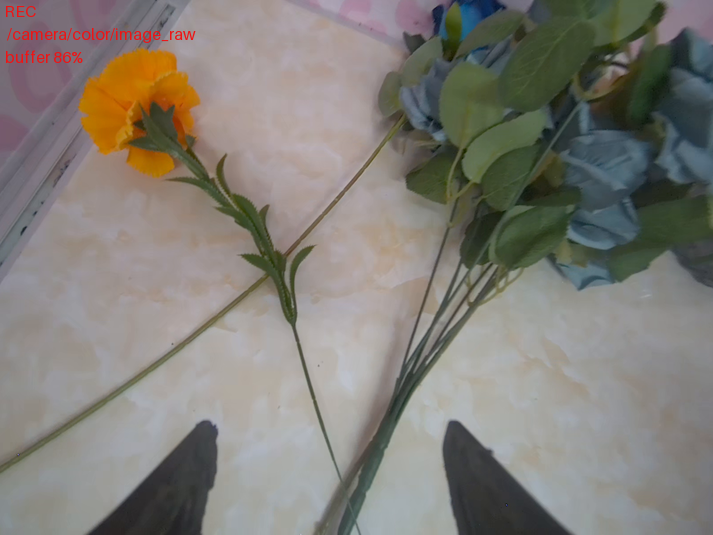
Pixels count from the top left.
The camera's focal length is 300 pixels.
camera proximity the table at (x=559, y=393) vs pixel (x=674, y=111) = pixel (x=674, y=111)
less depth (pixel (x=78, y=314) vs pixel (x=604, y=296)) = pixel (x=78, y=314)
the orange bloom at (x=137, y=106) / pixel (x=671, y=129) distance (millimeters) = 284
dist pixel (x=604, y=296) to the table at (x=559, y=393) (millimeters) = 94
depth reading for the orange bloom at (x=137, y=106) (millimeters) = 160
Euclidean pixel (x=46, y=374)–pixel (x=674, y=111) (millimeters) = 363
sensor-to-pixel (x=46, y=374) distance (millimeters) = 157
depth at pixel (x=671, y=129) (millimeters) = 166
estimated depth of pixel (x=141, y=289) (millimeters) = 183
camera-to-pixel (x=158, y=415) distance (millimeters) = 168
